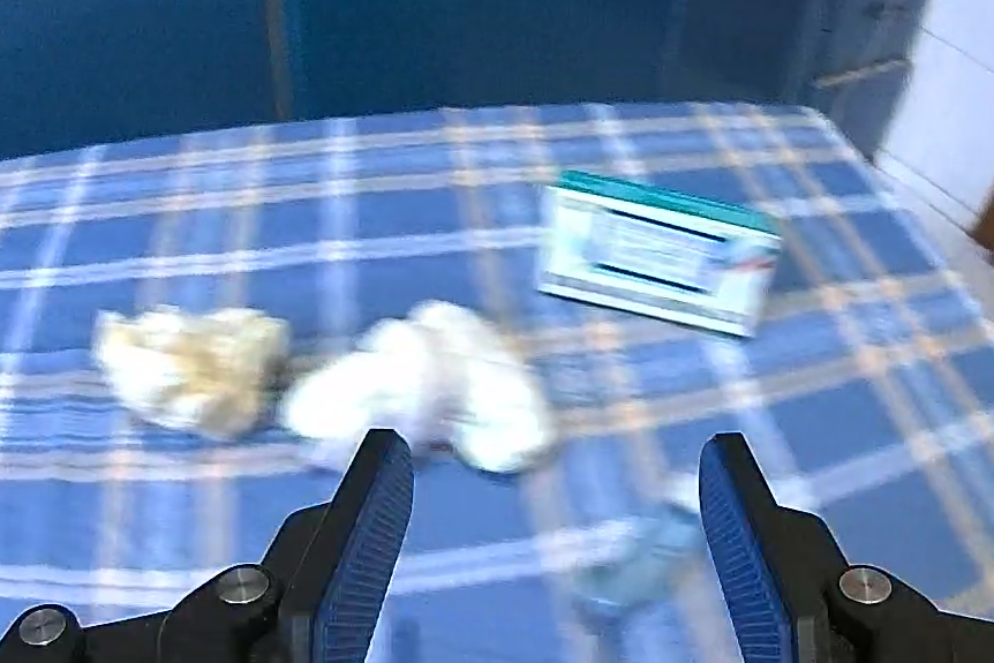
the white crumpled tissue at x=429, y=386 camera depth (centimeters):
21.3
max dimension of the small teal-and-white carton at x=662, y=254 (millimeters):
93
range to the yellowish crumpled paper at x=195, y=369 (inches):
8.0
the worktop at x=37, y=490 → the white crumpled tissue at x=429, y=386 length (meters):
0.156
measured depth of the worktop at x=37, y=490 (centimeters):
19.6
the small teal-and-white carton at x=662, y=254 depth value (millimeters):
276
